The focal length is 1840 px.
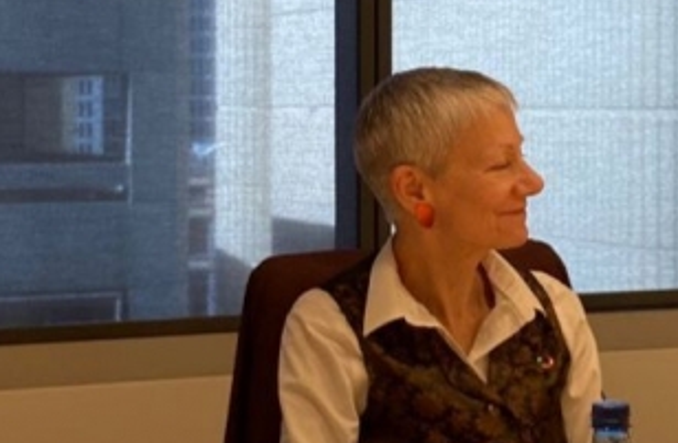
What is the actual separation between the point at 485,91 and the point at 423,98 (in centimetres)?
10

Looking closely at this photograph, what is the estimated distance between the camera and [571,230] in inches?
180

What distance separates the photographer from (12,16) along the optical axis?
3.93 m

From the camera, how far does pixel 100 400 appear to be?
3.93m

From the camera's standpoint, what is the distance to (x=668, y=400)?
452 cm

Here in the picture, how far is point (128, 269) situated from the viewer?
4.06 meters

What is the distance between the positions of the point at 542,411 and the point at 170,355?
1.50 meters

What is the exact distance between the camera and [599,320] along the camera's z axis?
447 centimetres

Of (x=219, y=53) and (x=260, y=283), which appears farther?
(x=219, y=53)

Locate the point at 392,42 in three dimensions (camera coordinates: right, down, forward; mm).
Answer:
(126, -415, 4325)

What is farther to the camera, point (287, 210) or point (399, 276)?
point (287, 210)

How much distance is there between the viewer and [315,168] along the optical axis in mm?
4268

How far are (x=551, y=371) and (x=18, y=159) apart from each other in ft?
5.32

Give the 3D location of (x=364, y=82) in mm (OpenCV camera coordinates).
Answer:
(59, -319, 4263)

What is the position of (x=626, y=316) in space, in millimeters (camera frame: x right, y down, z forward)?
(706, 232, 4514)

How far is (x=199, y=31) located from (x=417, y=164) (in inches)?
58.0

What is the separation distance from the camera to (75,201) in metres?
4.01

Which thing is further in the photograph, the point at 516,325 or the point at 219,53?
the point at 219,53

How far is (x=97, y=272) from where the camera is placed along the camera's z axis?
4036 mm

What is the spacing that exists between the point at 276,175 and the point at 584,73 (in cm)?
88

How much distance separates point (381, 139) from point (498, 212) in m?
0.23
